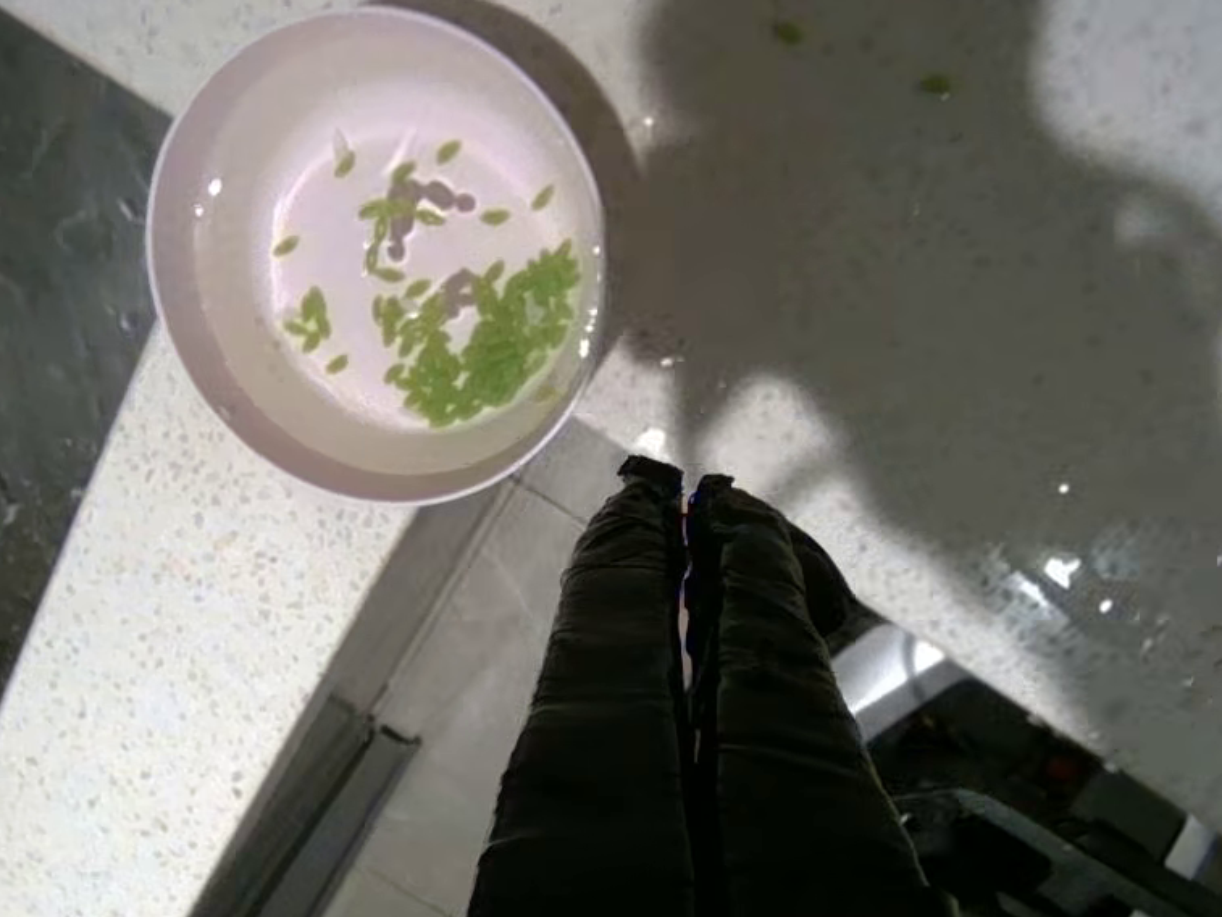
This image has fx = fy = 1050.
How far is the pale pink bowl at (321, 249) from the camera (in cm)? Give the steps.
True span ≈ 12.3 cm
Opposite edges: (149, 235), (604, 273)
Span in the image = √((604 − 149)² + (273 − 235)²) = 457 px
Distance from the camera = focal length × true span / span in the image = 1050 × 12.3 / 457 = 28.3 cm
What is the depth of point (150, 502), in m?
0.344
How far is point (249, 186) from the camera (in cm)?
28.3
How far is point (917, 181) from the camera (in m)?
0.271
